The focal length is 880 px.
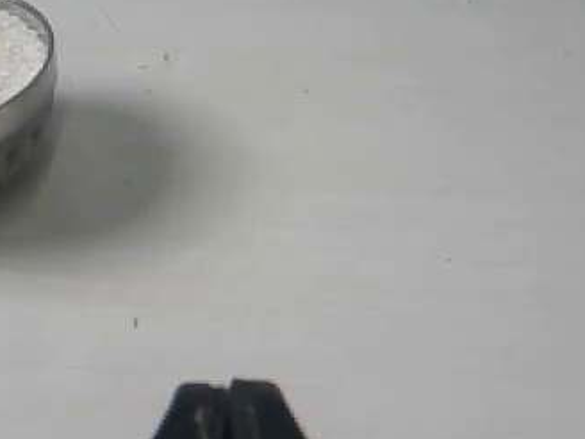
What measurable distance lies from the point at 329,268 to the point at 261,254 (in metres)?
0.03

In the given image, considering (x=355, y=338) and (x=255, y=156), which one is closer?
(x=355, y=338)

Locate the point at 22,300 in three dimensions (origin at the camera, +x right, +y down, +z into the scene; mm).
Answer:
(-112, 34, 359)

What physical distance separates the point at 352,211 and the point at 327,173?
0.03m

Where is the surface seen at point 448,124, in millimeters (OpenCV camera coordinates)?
(82, -51, 472)

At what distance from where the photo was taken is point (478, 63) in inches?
20.52

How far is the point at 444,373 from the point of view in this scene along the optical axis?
1.130 feet

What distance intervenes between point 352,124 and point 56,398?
221mm

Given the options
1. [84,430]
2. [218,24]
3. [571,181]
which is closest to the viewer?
[84,430]

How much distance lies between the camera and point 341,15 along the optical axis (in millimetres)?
559

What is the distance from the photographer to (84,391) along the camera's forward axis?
32.7cm

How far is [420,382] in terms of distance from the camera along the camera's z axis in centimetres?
34.1

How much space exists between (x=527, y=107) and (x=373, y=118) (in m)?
0.09

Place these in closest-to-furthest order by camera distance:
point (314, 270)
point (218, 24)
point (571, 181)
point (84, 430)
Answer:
1. point (84, 430)
2. point (314, 270)
3. point (571, 181)
4. point (218, 24)

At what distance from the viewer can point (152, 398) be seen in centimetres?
32.7

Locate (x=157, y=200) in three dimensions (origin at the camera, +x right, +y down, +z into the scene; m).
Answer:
(-0.064, -0.009, 0.412)

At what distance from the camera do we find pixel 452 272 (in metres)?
0.39

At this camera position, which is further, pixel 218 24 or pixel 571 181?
pixel 218 24

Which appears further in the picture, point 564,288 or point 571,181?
point 571,181

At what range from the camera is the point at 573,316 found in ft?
1.22

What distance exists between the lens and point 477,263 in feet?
1.29

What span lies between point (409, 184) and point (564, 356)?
0.12 metres

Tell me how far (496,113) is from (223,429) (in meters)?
0.41
